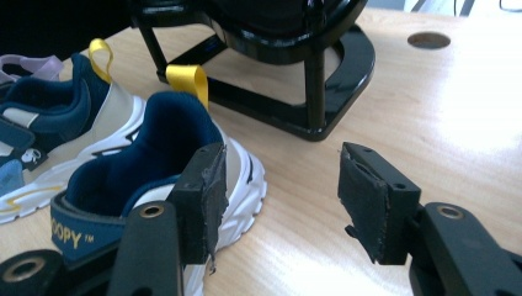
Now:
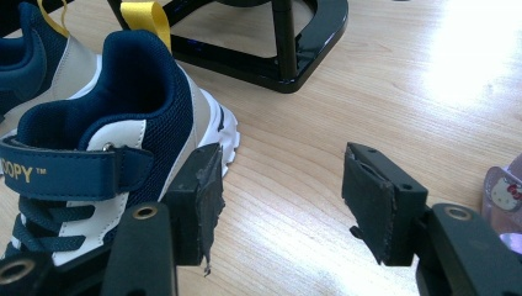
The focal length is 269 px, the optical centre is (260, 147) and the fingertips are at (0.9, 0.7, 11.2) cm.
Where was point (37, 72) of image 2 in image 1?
[81, 116]
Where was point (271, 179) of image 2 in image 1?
[297, 233]
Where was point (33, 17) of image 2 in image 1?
[84, 68]
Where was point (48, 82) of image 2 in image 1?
[90, 124]
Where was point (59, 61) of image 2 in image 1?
[101, 105]
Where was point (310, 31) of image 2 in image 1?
[338, 78]
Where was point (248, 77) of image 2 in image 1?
[275, 122]
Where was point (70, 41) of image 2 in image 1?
[112, 87]
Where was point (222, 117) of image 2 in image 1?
[251, 169]
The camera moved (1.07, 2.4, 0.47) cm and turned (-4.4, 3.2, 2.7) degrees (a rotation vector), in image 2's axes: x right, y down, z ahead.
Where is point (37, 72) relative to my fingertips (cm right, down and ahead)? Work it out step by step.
In image 1: (81, 116)
Lens distortion: small
Corrected for the turn = (81, 116) rotated by (4.4, -3.2, -2.7) degrees = (54, 102)
Parallax in y = 102 - 72 = 30 px
Pixels from centre = 102 - 147 = -45 px
Depth = (focal length * move down - pixels from centre * move ahead) / parallax = (269 * 2.4 - (-45) * 0.47) / 30 = (645.6 - (-21.15)) / 30 = 666.75 / 30 = 22.2 cm
Right of the camera: about -18.6 cm
Down from the camera: about -6.3 cm
Offset = (right, down, depth) - fingertips = (-18.6, -6.3, 22.2) - (0.9, 0.7, 11.2) = (-19.5, -7.0, 11.0) cm
Is that point where the fingertips would close? no
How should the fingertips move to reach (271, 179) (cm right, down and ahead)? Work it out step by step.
In image 1: (297, 233)
Lens distortion: small
Corrected for the turn = (297, 233) rotated by (4.4, -3.2, -2.7) degrees = (285, 209)
Parallax in y = 209 - 179 = 30 px
Pixels from centre = 209 - 147 = 62 px
Depth = (focal length * move down - pixels from centre * move ahead) / parallax = (269 * 2.4 - 62 * 0.47) / 30 = (645.6 - 29.14) / 30 = 616.46 / 30 = 20.5 cm
Right of the camera = (x - centre x) * depth / focal length = (271 - 260) * 20.5 / 269 = 0.8 cm
Down from the camera = (y - centre y) * depth / focal length = (179 - 147) * 20.5 / 269 = 2.4 cm
Offset = (right, down, depth) - fingertips = (0.8, 2.4, 20.5) - (0.9, 0.7, 11.2) = (-0.1, 1.7, 9.3) cm
Is that point where the fingertips would close? no
